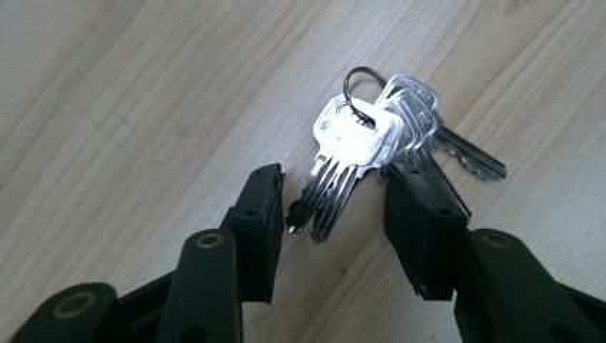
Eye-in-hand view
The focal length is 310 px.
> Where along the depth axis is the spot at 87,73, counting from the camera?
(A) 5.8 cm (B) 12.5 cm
B
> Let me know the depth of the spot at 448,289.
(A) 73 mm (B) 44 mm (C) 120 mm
A
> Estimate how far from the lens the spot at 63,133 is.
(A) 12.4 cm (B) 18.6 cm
A
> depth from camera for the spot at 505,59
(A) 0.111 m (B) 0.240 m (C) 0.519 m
A
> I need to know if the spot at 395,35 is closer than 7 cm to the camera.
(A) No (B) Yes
A
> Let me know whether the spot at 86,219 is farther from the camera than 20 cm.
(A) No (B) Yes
A
